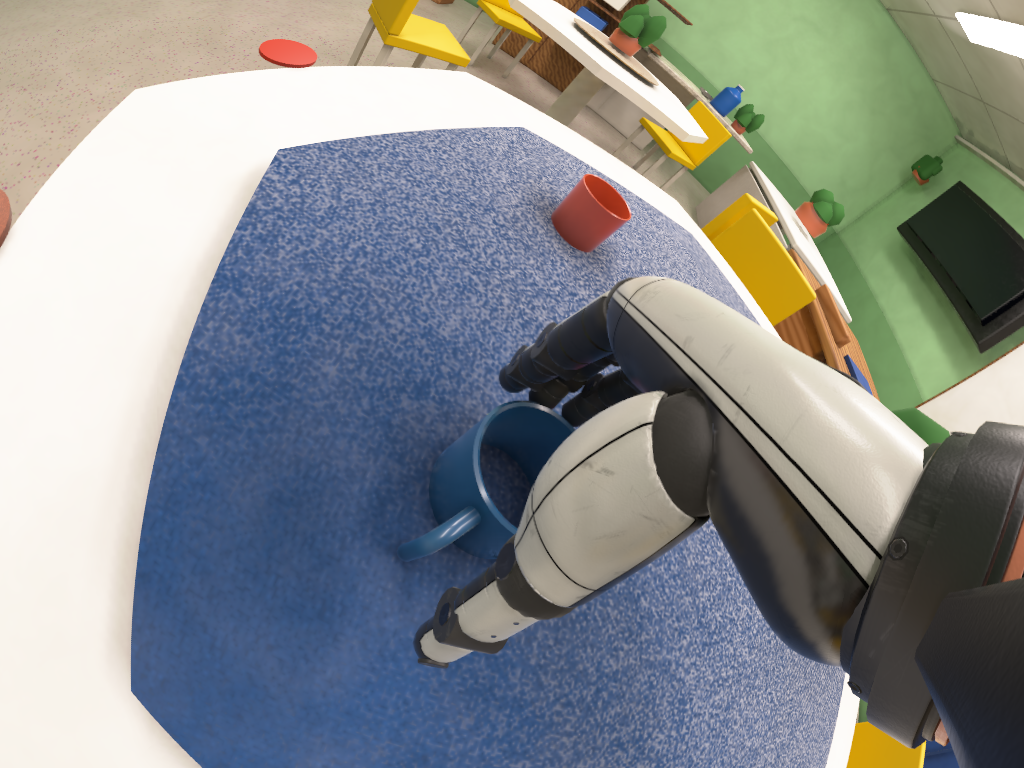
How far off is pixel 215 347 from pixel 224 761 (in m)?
0.239

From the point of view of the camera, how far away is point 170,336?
251 millimetres

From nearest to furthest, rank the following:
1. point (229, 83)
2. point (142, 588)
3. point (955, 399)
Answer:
point (142, 588), point (229, 83), point (955, 399)

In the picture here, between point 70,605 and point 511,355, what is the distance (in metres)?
0.374

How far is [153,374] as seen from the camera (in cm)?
23.4

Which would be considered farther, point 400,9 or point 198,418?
point 400,9

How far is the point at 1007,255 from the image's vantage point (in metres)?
1.886

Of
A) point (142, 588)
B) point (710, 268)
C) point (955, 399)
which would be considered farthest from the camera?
point (955, 399)

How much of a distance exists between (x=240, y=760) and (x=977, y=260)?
4.571 meters

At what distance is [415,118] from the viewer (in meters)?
0.540

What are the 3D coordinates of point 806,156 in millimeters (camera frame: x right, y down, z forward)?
(3341, -2581, 3920)

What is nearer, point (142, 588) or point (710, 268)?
point (142, 588)

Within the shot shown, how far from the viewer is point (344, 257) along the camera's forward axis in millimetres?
328

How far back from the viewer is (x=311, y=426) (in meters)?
0.256

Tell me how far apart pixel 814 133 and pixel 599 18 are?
289.6cm

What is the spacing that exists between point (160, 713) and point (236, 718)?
41mm

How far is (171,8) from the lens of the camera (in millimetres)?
1311

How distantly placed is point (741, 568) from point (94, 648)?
306 millimetres

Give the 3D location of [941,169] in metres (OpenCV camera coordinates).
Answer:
(4.553, -2.274, 2.845)

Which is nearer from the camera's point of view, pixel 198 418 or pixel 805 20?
pixel 198 418

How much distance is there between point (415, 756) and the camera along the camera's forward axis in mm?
192

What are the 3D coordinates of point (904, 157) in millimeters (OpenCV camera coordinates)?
(4561, -2632, 3370)

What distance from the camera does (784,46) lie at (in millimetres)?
3143
